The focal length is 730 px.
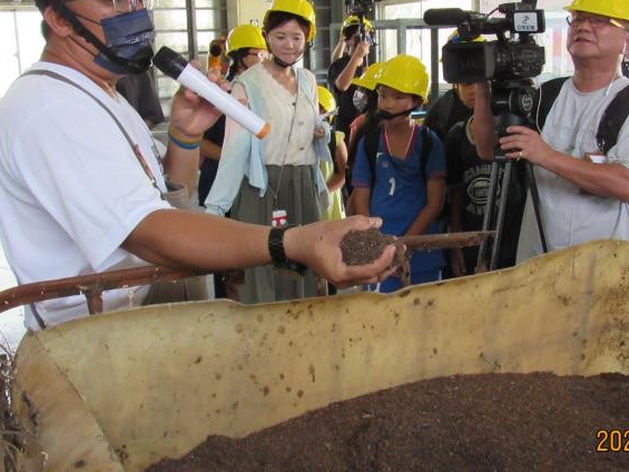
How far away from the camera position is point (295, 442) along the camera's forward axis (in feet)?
4.60

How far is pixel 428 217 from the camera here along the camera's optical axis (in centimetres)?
302

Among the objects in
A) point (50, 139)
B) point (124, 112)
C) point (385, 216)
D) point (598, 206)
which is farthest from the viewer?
point (385, 216)

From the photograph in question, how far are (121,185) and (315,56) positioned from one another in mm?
10773

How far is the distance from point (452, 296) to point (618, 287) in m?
0.45

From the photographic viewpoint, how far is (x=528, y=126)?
7.17 ft

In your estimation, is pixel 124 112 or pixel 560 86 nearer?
pixel 124 112

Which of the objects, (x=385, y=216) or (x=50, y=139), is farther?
(x=385, y=216)

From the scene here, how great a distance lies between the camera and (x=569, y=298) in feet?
5.51

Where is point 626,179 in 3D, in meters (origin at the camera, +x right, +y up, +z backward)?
(0.88, 0.16, -2.01)

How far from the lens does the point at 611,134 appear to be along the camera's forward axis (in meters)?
2.06

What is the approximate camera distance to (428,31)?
375 inches

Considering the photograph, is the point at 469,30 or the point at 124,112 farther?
the point at 469,30

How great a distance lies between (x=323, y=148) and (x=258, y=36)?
4.69 feet

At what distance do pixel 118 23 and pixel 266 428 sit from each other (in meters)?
0.84

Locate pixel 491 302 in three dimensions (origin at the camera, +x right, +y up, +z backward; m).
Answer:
(0.39, -0.15, -1.60)

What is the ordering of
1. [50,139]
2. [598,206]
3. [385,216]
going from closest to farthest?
[50,139] < [598,206] < [385,216]

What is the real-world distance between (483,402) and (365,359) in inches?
10.1

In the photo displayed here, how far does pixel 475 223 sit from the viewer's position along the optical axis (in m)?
2.96

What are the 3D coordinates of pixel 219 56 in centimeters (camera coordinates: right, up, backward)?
(-77, 146, -588)

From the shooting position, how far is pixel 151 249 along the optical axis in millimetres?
1265

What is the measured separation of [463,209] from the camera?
10.1 feet

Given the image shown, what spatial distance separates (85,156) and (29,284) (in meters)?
0.27
